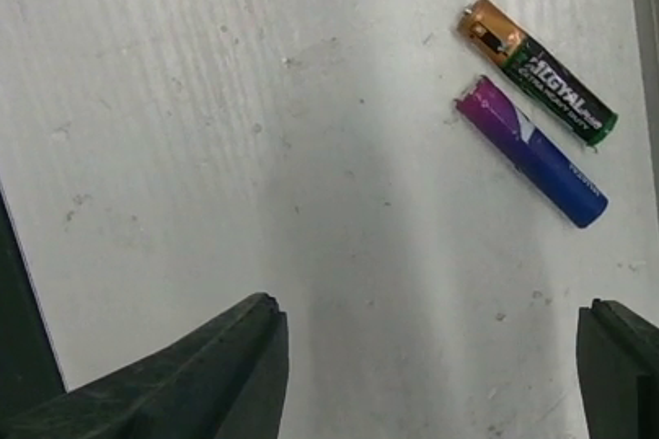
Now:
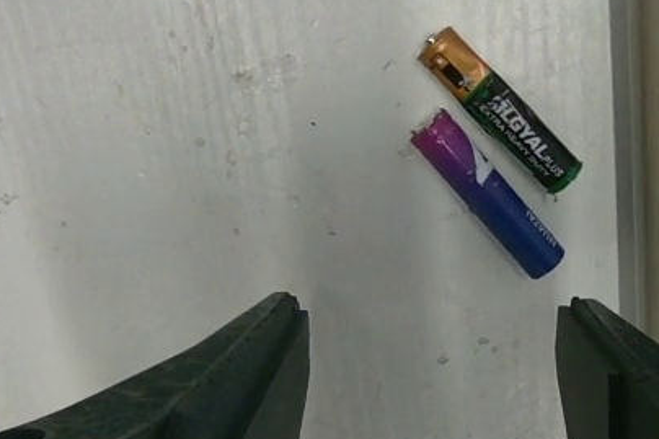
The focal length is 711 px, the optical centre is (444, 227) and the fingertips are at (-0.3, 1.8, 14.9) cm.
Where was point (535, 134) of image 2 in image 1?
[572, 90]
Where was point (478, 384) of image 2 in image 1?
[535, 337]
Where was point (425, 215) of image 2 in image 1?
[474, 178]
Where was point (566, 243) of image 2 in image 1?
[609, 193]
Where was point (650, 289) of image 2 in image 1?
out of view
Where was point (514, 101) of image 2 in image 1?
[550, 62]
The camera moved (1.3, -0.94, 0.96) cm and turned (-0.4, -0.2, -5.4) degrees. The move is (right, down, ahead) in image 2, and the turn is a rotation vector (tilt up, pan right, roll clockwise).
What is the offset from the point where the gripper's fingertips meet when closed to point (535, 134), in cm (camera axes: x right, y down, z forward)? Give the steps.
Same point in image 1: (572, 90)
Lens distortion: small
Corrected for the turn = (572, 90) rotated by (0.4, 0.2, 5.4) degrees = (587, 98)
Parallax in x = 587 - 535 = 52 px
Pixels from centre = 587 - 444 = 143 px
Depth = (focal length * move right - pixels from centre * move ahead) / parallax = (711 * 1.3 - 143 * 0.96) / 52 = (924.3 - 137.28) / 52 = 787.02 / 52 = 15.1 cm
Right of the camera = (x - centre x) * depth / focal length = (535 - 444) * 15.1 / 711 = 1.9 cm
Down from the camera = (y - centre y) * depth / focal length = (134 - 227) * 15.1 / 711 = -2.0 cm
From the fingertips = (right, down, depth) - fingertips = (1.9, -2.0, 15.1) - (-0.3, 1.8, 14.9) = (2.2, -3.8, 0.2) cm
Between the fingers? no
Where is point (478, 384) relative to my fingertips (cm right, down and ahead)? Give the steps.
Same point in image 1: (535, 337)
Lens distortion: small
Corrected for the turn = (535, 337) rotated by (0.4, 0.2, 5.4) degrees = (527, 340)
Parallax in x = 527 - 478 = 49 px
Pixels from centre = 527 - 444 = 83 px
Depth = (focal length * move right - pixels from centre * move ahead) / parallax = (711 * 1.3 - 83 * 0.96) / 49 = (924.3 - 79.68) / 49 = 844.62 / 49 = 17.2 cm
Right of the camera = (x - centre x) * depth / focal length = (478 - 444) * 17.2 / 711 = 0.8 cm
Down from the camera = (y - centre y) * depth / focal length = (384 - 227) * 17.2 / 711 = 3.8 cm
From the fingertips = (right, down, depth) - fingertips = (0.8, 3.8, 17.2) - (-0.3, 1.8, 14.9) = (1.1, 2.0, 2.3) cm
Between the fingers? no
